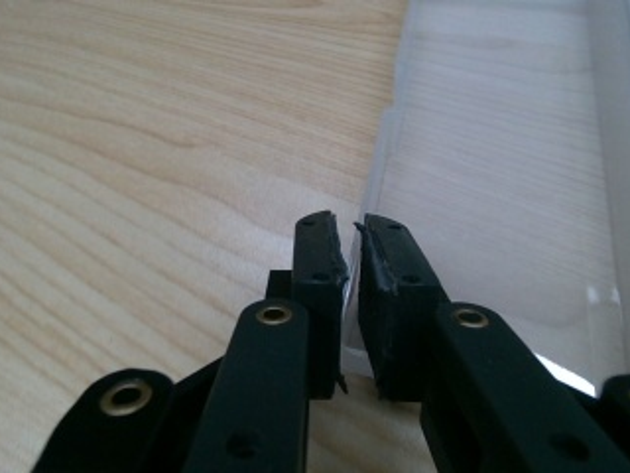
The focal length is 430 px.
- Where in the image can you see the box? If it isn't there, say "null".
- [508, 148]
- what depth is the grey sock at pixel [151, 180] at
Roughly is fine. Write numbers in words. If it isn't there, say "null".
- null
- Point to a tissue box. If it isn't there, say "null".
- null
